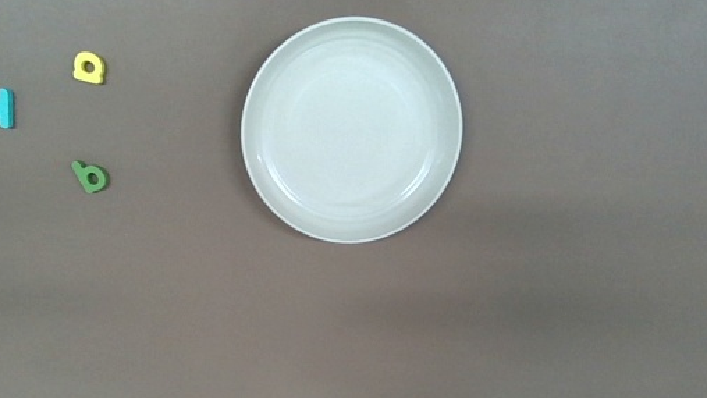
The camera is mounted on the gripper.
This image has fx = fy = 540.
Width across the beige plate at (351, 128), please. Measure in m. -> Approximately 0.20 meters
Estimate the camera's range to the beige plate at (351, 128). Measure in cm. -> Approximately 50 centimeters
